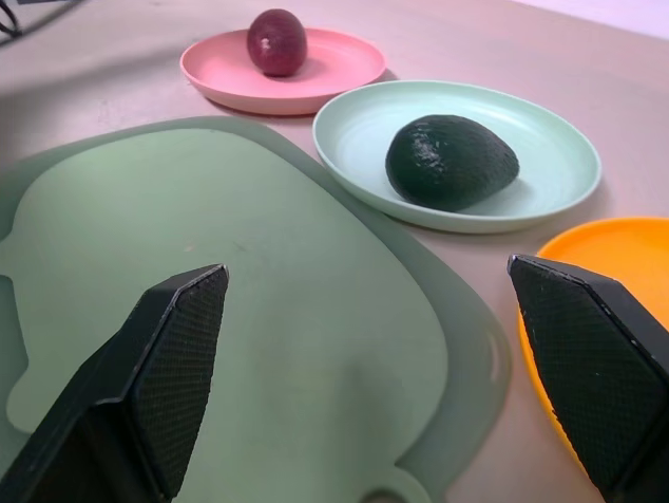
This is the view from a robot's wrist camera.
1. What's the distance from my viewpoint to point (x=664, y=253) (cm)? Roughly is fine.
22 cm.
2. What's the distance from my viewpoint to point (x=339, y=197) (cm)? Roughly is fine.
26 cm.
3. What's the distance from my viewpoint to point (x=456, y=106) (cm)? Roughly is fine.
35 cm.
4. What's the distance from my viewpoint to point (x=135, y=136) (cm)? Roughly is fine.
31 cm.
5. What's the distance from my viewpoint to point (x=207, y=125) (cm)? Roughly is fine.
33 cm.
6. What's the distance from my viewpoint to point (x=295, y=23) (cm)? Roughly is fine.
38 cm.
